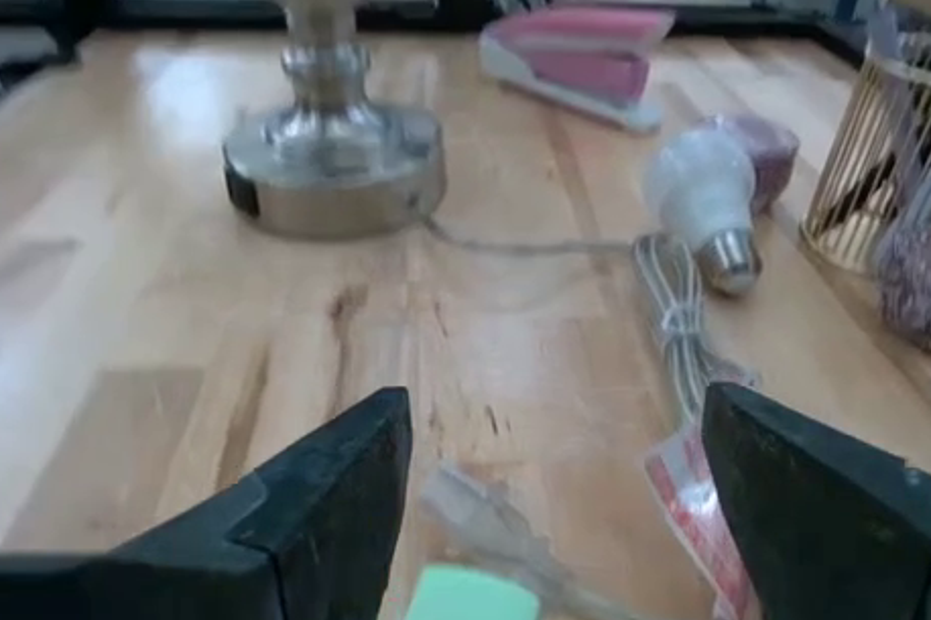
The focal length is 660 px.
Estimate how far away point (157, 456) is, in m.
0.23
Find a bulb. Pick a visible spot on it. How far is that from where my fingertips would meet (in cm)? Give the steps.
Where the fingertips would meet: pixel (559, 418), depth ≈ 10.9 cm
Bulb: pixel (698, 179), depth ≈ 32.9 cm
Ahead = object depth − fingertip depth = 32.9 − 10.9 = 22.0 cm
Right of the fingertips ≈ 9.1 cm
Down from the fingertips ≈ -8.1 cm
Straight-line distance = √(ahead² + right² + down²) = √(22.0² + 9.1² + (-8.1)²) = 25.1 cm
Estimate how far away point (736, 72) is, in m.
0.59
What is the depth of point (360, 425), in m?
0.09
